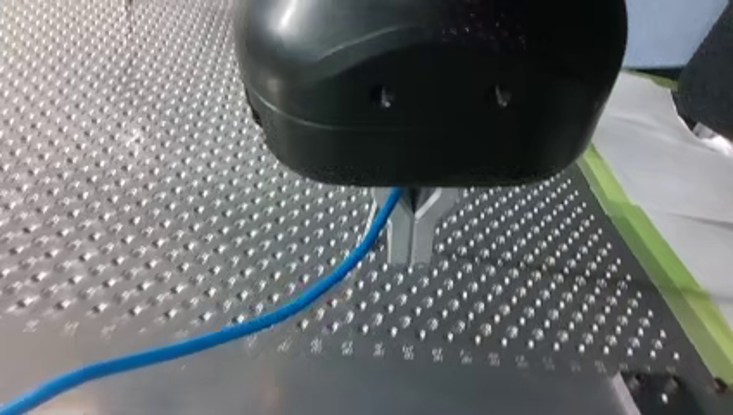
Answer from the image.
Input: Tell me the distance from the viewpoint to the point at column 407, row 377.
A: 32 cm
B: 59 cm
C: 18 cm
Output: A: 32 cm
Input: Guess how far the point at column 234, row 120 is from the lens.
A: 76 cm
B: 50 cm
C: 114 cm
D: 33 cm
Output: B: 50 cm
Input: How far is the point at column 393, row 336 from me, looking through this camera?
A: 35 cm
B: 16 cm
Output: A: 35 cm
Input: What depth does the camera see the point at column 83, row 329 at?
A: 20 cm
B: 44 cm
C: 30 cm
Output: C: 30 cm
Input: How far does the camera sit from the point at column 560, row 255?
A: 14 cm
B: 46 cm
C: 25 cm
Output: B: 46 cm
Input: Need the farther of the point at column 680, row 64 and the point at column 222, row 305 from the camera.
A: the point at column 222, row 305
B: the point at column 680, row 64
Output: B: the point at column 680, row 64
